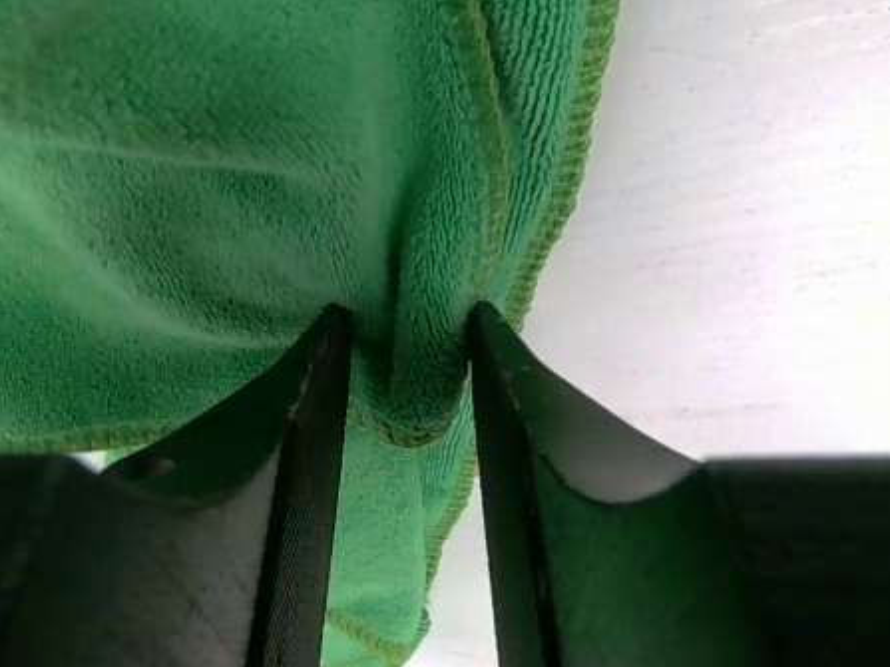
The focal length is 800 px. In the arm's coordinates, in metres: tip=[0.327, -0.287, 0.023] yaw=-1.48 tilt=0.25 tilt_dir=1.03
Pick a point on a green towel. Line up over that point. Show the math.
Green towel: pixel (174, 40)
Spot straight below the gripper: (418, 318)
Gap right in the picture ≈ -0.032 m
Gap up in the picture ≈ 0.059 m
Picture right, in the arm's axes = (cos(yaw), sin(yaw)) = (cos(-1.48), sin(-1.48)) = (0.091, -0.996)
Picture up, in the arm's axes = (-sin(yaw), cos(yaw)) = (0.996, 0.091)
Move = gap right × picture right + gap up × picture up = -0.032 × (0.091, -0.996) + 0.059 × (0.996, 0.091) = (0.056, 0.037) m
Goal = tip + move = (0.327, -0.287) + (0.056, 0.037) = (0.383, -0.250) m
Length of the move = √(0.056² + 0.037²) = 0.067 m
Lined up to begin with (within 0.02 m)? 0.067 ≥ 0.02, so no
